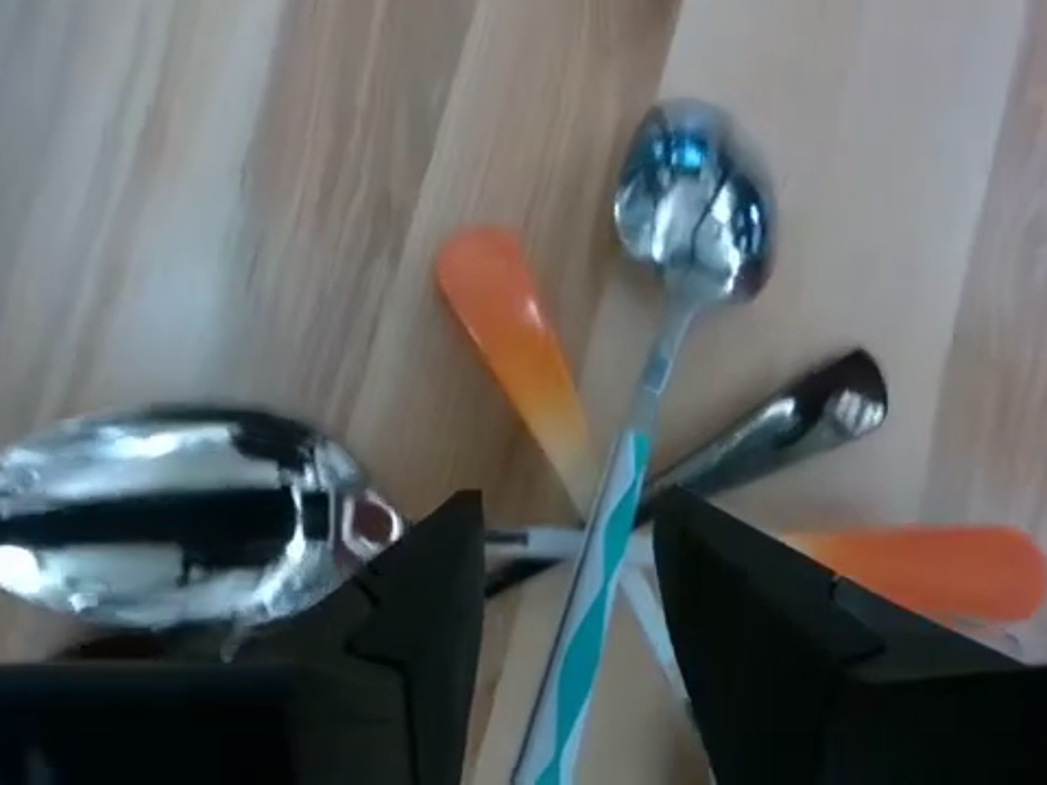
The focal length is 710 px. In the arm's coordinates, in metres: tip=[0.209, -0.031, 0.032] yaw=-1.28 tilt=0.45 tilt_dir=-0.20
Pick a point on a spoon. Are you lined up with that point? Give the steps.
Spoon: at (166, 515)
Going straight down, the gripper lands at: (513, 499)
Offset right in the image ≈ -0.064 m
Offset up in the image ≈ 0.000 m
Image right, in the arm's axes = (cos(yaw), sin(yaw)) = (cos(-1.28), sin(-1.28)) = (0.287, -0.958)
Image up, in the arm's axes = (-sin(yaw), cos(yaw)) = (0.958, 0.287)
Move = offset right × image right + offset up × image up = -0.064 × (0.287, -0.958) + 0.000 × (0.958, 0.287) = (-0.018, 0.061) m
Goal = tip + move = (0.209, -0.031) + (-0.018, 0.061) = (0.191, 0.030) m
Length of the move = √((-0.018)² + 0.061²) = 0.064 m
Lined up (within 0.02 m)? 0.064 ≥ 0.02, so no
